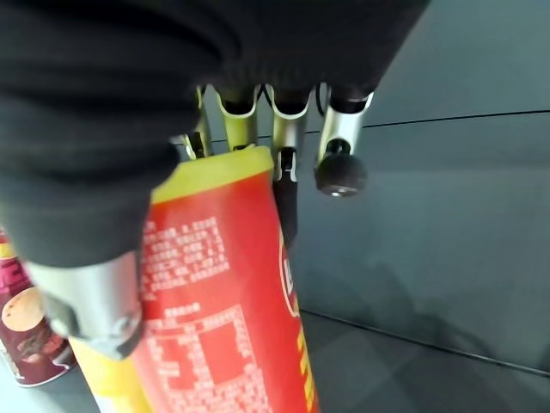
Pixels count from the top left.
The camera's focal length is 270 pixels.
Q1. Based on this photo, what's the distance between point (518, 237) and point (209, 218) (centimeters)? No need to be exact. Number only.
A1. 22

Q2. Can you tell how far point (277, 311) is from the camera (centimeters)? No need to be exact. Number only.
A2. 9

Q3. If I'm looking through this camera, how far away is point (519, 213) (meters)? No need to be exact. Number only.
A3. 0.19

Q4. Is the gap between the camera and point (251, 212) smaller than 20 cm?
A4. yes

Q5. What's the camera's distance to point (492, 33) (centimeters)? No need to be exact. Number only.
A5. 17

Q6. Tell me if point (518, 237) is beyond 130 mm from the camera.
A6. yes

